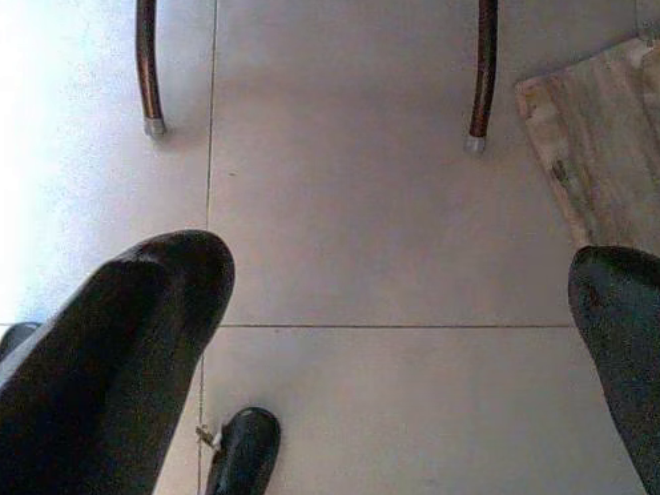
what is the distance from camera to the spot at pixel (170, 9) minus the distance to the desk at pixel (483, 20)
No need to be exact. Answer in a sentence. Taking the desk at pixel (483, 20) as the reference, the spot at pixel (170, 9) is farther away by 0.09 m.
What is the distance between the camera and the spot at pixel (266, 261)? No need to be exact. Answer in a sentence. From the lens, the spot at pixel (266, 261) is about 0.64 m away.
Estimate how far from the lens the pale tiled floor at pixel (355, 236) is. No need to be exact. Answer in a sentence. The pale tiled floor at pixel (355, 236) appears at a camera distance of 0.64 m.
